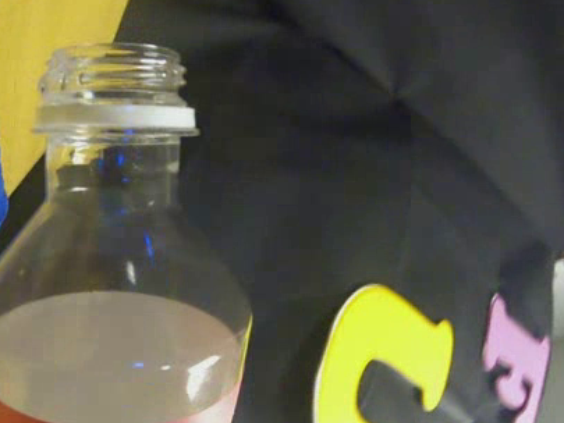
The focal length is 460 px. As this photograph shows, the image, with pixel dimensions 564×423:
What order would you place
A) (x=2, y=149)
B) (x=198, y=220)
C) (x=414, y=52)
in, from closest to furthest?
(x=2, y=149) → (x=198, y=220) → (x=414, y=52)

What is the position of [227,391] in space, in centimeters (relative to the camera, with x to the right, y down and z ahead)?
(-0.8, 3.8, 7.7)

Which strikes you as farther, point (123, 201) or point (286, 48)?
point (286, 48)

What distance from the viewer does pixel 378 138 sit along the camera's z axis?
69.6cm

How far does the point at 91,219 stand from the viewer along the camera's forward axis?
7.5 cm

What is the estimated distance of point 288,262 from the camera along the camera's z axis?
0.611 metres

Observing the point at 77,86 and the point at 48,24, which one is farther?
the point at 48,24

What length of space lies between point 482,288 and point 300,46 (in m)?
0.556

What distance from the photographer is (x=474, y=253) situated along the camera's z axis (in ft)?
2.506

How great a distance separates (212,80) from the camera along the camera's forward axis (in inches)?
23.60

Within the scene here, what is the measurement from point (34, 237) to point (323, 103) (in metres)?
0.631

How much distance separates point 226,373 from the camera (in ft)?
0.246

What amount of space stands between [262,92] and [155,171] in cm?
57.7

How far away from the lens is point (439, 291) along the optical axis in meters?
0.721

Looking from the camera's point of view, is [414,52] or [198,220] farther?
[414,52]

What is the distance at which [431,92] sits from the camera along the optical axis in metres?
0.750

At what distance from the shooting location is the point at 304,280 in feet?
2.025

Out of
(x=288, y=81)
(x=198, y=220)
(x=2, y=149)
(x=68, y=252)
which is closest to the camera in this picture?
(x=68, y=252)

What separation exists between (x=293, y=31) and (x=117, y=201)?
2.208ft

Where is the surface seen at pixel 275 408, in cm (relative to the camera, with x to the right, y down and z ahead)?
(0.8, 29.2, 54.9)

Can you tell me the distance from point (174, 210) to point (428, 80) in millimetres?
776

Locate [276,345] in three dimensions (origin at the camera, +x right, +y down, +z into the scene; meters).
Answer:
(0.000, 0.202, 0.582)
